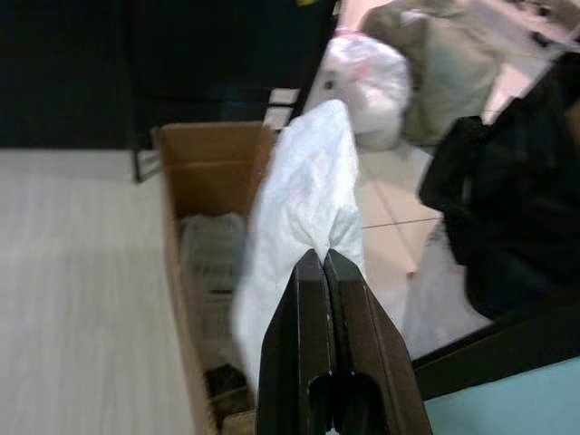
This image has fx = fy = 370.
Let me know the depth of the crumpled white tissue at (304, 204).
12.0 cm.
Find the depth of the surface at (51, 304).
75.9 cm.
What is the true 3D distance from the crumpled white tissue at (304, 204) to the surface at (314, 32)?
75.4 cm.
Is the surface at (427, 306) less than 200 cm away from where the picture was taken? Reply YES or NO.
YES.
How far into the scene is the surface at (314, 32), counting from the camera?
77.1 cm.
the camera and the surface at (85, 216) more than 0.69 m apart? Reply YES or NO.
YES.
